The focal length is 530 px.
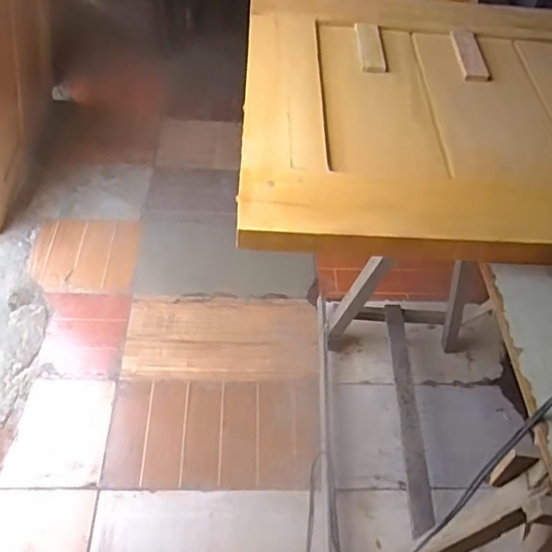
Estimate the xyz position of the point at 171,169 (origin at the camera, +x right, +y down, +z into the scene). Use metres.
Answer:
(-0.410, -0.416, 2.080)

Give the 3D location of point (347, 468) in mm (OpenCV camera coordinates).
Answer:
(197, 531, 1471)

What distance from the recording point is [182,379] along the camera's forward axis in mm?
1567

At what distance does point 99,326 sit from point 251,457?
62.5cm

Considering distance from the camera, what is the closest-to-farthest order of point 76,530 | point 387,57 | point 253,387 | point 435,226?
1. point 435,226
2. point 387,57
3. point 76,530
4. point 253,387

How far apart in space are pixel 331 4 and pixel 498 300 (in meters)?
0.71

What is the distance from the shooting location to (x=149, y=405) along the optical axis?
4.992 ft

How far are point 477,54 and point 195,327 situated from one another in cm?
108.3

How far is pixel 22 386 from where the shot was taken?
1.53m

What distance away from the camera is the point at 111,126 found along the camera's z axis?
7.179 feet

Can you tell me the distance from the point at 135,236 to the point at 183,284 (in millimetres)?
295

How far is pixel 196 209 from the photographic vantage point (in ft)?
6.52

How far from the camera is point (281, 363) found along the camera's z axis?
5.292ft

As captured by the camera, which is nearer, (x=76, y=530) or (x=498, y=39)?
(x=498, y=39)

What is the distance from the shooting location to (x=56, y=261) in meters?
1.82

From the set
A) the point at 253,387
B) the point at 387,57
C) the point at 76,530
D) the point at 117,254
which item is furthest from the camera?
the point at 117,254

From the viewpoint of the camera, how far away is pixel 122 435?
4.826ft

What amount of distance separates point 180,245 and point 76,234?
373 millimetres

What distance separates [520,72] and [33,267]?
154.4cm

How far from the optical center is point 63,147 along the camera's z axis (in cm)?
208.0

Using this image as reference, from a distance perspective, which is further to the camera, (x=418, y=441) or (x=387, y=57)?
(x=418, y=441)

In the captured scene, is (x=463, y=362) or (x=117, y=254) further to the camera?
(x=117, y=254)

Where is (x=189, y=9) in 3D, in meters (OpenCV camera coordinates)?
(-0.409, -1.251, 2.507)
